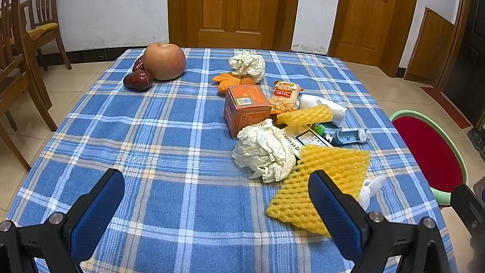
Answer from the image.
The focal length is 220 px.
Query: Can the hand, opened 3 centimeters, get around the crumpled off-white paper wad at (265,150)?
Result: No
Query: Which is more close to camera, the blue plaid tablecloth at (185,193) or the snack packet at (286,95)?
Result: blue plaid tablecloth
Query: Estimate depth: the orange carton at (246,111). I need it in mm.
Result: 242
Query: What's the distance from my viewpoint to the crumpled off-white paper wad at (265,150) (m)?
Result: 0.204
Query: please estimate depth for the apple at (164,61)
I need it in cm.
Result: 34.7
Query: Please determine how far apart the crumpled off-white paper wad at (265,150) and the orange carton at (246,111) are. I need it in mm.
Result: 55
